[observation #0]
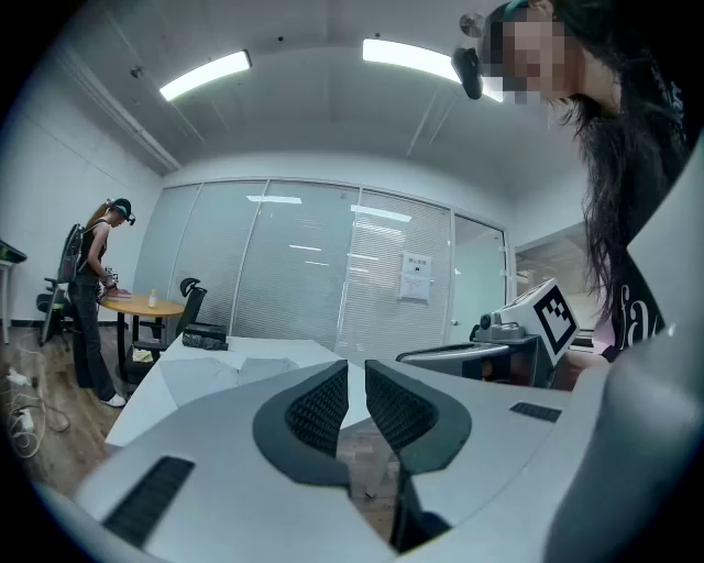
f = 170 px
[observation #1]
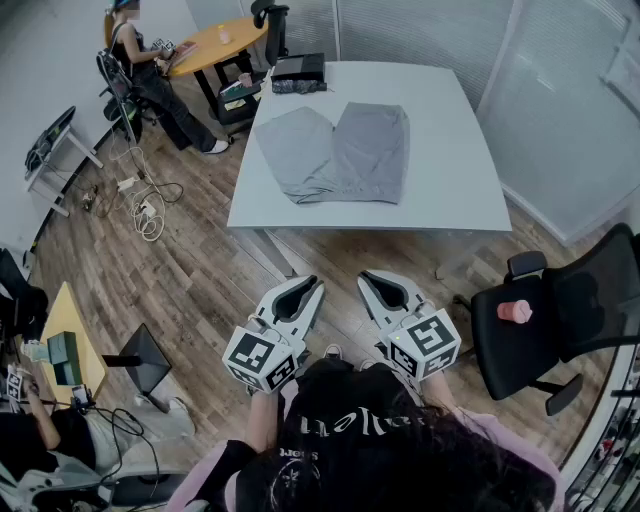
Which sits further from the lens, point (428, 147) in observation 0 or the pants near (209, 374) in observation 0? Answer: Point (428, 147) in observation 0.
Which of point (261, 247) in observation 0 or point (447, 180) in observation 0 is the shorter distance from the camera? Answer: Point (261, 247) in observation 0.
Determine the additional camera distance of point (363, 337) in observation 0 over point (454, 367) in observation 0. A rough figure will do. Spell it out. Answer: Five feet.
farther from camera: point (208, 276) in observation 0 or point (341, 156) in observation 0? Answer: Point (341, 156) in observation 0.
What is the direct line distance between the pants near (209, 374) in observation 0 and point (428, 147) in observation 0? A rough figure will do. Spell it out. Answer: Nine feet.
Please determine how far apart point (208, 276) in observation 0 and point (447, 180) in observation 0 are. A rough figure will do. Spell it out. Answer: Ten feet.
